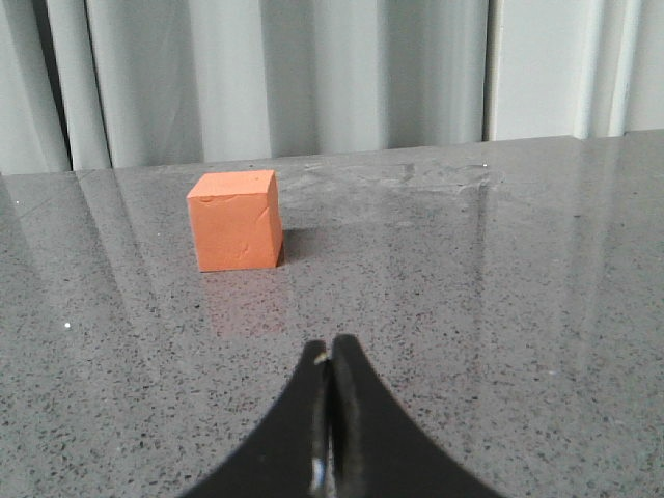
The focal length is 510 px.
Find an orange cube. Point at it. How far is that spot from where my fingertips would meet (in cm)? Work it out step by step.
Where the fingertips would meet: pixel (341, 377), depth ≈ 11.7 cm
Orange cube: pixel (233, 206), depth ≈ 37.7 cm
Ahead = object depth - fingertip depth = 37.7 - 11.7 = 26.0 cm
Right of the fingertips ≈ -7.3 cm
Down from the fingertips ≈ -5.4 cm
Distance = √(ahead² + right² + down²) = √(26.0² + (-7.3)² + (-5.4)²) = 27.5 cm
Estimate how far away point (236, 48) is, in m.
0.680
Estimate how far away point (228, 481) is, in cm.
6.4
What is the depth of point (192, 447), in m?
0.229
